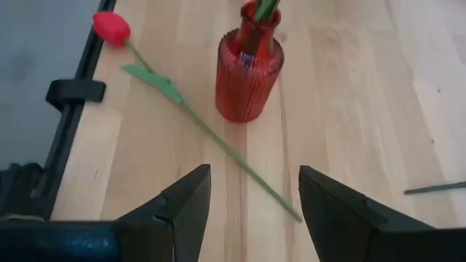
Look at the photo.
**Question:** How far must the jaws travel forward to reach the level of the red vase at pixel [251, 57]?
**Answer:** Approx. 0.106 m.

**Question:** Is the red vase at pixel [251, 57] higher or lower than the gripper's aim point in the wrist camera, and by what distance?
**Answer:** Moving 0.045 m up aligns it.

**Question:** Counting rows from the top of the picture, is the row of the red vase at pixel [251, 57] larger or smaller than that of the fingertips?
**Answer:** The row number is smaller for the red vase at pixel [251, 57].

